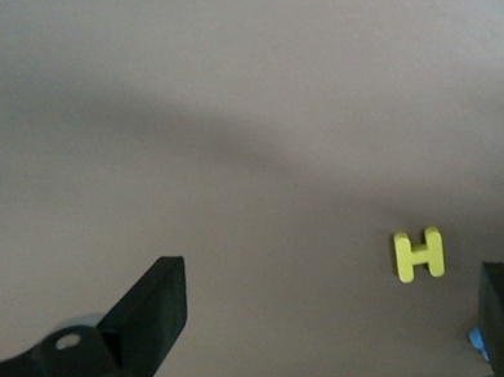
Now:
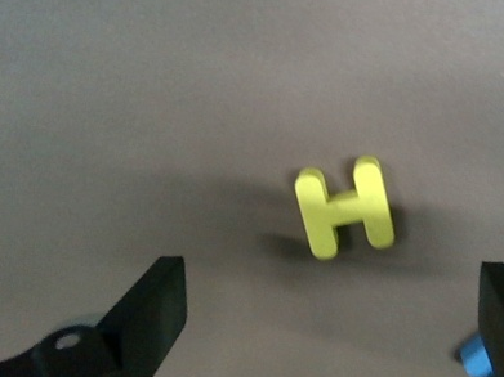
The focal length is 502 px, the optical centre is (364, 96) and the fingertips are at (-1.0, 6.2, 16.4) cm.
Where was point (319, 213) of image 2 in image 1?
[406, 257]
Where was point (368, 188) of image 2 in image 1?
[432, 243]
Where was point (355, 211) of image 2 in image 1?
[424, 256]
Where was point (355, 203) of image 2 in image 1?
[425, 252]
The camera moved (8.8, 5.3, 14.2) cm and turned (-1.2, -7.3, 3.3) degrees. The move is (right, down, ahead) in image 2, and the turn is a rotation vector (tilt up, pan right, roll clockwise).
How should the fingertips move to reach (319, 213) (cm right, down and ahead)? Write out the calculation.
Match in image 1: (406, 257)
Lens distortion: small
Corrected for the turn = (406, 257) rotated by (1.2, 7.3, -3.3) degrees = (480, 244)
Disparity in x = 480 − 319 = 161 px
Pixels from centre = 480 − 364 = 116 px
Depth = (focal length × move right − pixels from centre × move ahead) / disparity = (502 × 8.8 − 116 × 14.2) / 161 = (4417.6 − 1647.2) / 161 = 2770.4 / 161 = 17.2 cm
Right of the camera = (x − centre x) × depth / focal length = (319 − 364) × 17.2 / 502 = -1.5 cm
Down from the camera = (y − centre y) × depth / focal length = (213 − 96) × 17.2 / 502 = 4.0 cm
From the fingertips = (right, down, depth) − fingertips = (-1.5, 4.0, 17.2) − (-1.0, 6.2, 16.4) = (-0.5, -2.2, 0.8) cm
Between the fingers? no
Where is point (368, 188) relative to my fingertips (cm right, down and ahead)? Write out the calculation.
Match in image 1: (432, 243)
Lens distortion: small
Corrected for the turn = (432, 243) rotated by (1.2, 7.3, -3.3) degrees = (506, 229)
Disparity in x = 506 − 368 = 138 px
Pixels from centre = 506 − 364 = 142 px
Depth = (focal length × move right − pixels from centre × move ahead) / disparity = (502 × 8.8 − 142 × 14.2) / 138 = (4417.6 − 2016.4) / 138 = 2401.2 / 138 = 17.4 cm
Right of the camera = (x − centre x) × depth / focal length = (368 − 364) × 17.4 / 502 = 0.1 cm
Down from the camera = (y − centre y) × depth / focal length = (188 − 96) × 17.4 / 502 = 3.2 cm
From the fingertips = (right, down, depth) − fingertips = (0.1, 3.2, 17.4) − (-1.0, 6.2, 16.4) = (1.1, -3.0, 1.0) cm
Between the fingers? no
